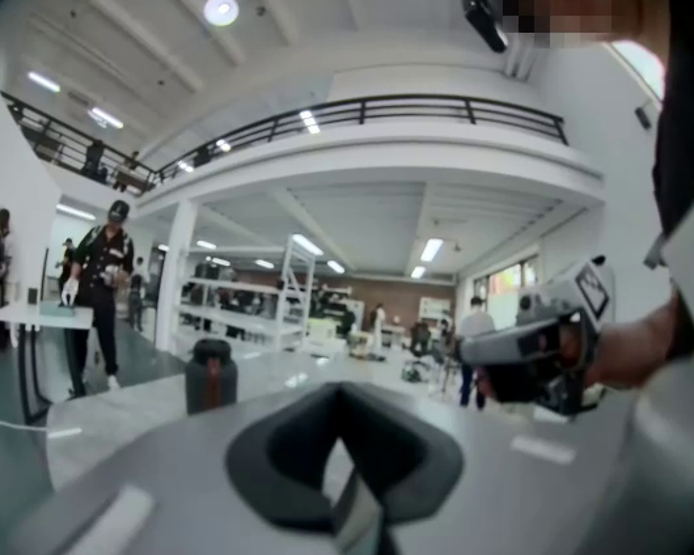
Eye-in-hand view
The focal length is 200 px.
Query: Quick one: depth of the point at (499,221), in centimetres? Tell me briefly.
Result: Looking through the camera, the point at (499,221) is about 278.3 cm away.
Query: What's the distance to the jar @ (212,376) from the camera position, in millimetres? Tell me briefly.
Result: The z-distance from the camera to the jar @ (212,376) is 322 mm.
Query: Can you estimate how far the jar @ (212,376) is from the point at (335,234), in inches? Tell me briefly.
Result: The point at (335,234) and the jar @ (212,376) sit about 162.4 in from each other.
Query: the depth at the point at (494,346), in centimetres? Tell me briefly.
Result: The distance between the lens and the point at (494,346) is 14.8 cm.
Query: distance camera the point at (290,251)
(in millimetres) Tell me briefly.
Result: Looking through the camera, the point at (290,251) is about 1866 mm away.
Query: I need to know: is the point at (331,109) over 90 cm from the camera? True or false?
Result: true
